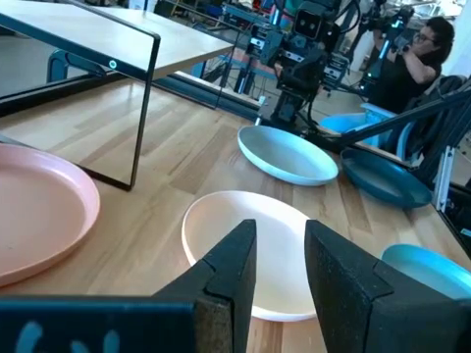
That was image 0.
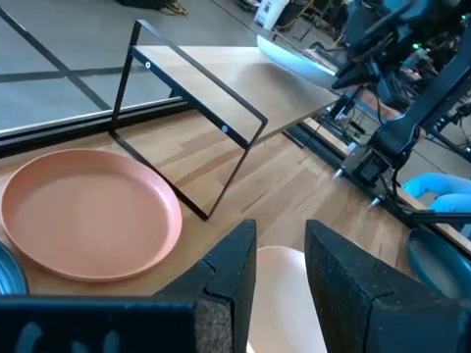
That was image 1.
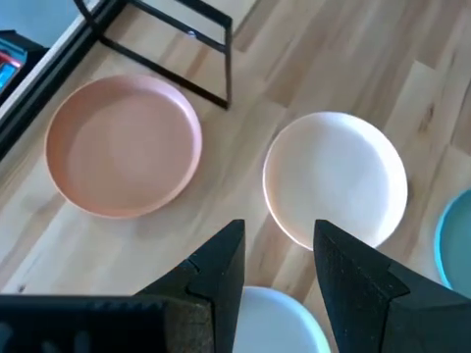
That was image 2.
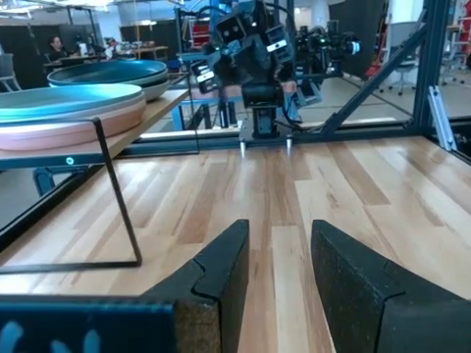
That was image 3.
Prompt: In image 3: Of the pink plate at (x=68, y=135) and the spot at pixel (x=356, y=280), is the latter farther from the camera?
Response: no

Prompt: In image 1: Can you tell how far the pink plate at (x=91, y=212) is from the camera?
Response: 14.9 inches

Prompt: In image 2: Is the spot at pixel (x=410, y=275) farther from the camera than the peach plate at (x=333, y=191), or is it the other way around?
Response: the peach plate at (x=333, y=191)

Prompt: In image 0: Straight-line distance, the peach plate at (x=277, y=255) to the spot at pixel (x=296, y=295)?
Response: 2.2 inches

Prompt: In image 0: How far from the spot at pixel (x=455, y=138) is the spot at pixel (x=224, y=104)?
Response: 20.9 inches

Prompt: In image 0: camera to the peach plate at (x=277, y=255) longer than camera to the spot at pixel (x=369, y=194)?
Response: no

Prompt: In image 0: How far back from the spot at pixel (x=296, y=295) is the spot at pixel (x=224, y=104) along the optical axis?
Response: 17.4 inches

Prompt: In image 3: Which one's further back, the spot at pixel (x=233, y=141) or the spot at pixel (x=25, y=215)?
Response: the spot at pixel (x=233, y=141)

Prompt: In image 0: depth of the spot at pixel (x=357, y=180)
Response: 23.4 inches

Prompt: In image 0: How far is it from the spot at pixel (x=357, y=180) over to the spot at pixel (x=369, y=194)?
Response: 1.4 inches

